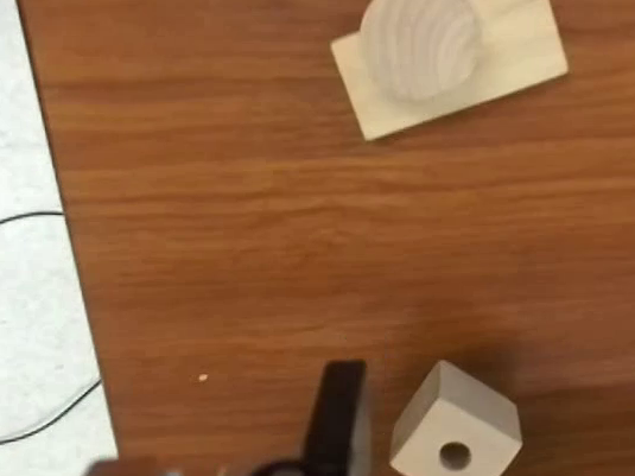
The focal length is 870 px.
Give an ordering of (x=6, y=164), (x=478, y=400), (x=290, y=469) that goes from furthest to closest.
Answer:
(x=6, y=164) → (x=478, y=400) → (x=290, y=469)

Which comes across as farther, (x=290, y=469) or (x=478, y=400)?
(x=478, y=400)

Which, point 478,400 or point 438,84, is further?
point 478,400

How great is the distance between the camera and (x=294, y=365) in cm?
28.5

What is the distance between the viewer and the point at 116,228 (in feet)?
0.934

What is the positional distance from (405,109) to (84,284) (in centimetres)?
12.0

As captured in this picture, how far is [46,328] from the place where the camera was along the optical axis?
114.8 centimetres

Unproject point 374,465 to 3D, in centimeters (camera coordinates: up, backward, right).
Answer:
(-7.6, -28.8, 1.9)

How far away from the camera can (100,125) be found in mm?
277

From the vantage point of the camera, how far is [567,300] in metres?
0.261

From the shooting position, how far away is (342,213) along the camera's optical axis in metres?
0.269

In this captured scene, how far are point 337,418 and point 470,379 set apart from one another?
144mm

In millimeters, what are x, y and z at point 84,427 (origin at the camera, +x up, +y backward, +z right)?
(-248, -1182, -296)

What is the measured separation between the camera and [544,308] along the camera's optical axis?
263 millimetres

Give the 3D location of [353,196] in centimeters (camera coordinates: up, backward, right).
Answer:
(1.2, -26.7, 1.1)

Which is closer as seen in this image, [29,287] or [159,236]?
[159,236]

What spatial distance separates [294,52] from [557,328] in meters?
0.114

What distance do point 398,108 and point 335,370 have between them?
4.60 inches

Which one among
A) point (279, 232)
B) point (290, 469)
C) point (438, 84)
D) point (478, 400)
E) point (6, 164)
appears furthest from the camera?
point (6, 164)

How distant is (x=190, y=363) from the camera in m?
0.292

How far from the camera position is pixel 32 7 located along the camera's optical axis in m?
0.272

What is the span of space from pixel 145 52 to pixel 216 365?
9.9cm

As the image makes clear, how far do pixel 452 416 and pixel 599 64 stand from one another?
4.28 inches
